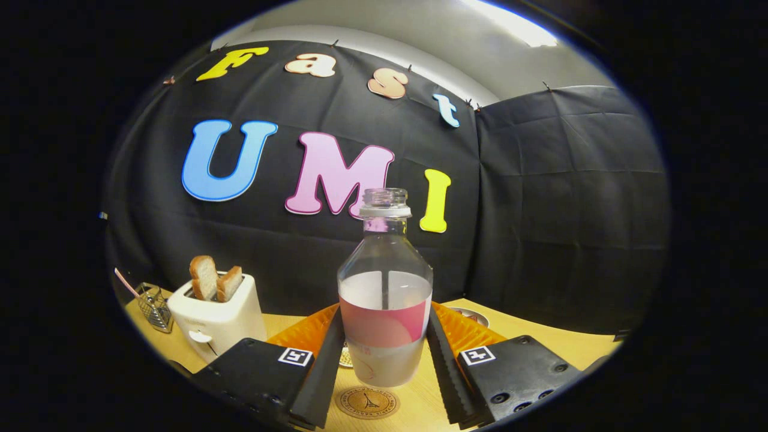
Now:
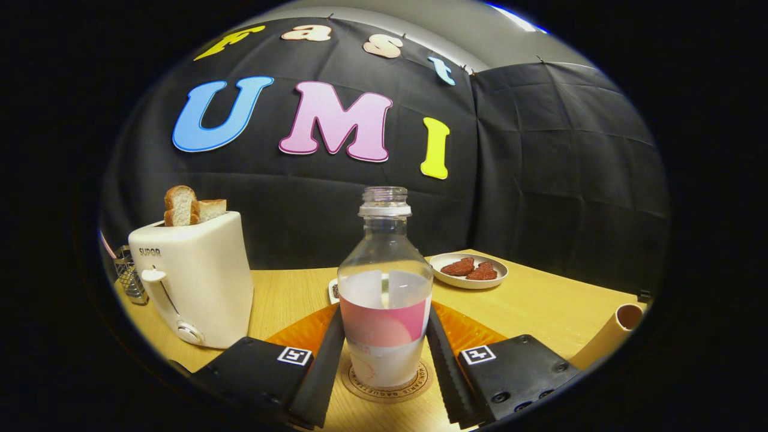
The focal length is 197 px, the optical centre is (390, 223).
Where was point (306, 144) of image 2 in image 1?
[311, 204]
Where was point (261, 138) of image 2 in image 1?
[269, 192]
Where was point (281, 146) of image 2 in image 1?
[287, 205]
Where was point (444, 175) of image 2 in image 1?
[442, 229]
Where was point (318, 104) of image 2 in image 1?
[322, 159]
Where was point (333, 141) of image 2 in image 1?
[336, 201]
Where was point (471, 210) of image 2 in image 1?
[469, 258]
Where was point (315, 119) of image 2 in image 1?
[319, 177]
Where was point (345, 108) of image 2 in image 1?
[348, 164]
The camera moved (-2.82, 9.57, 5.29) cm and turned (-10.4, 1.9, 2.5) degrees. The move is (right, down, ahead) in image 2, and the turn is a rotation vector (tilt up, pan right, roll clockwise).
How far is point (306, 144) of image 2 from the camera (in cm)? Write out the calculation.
Match in image 1: (311, 204)
Lens distortion: too large to triangulate
Depth by eye ~ 46.9 cm
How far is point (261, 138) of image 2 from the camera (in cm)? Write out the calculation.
Match in image 1: (269, 192)
Lens distortion: too large to triangulate
Depth by eye ~ 38.9 cm
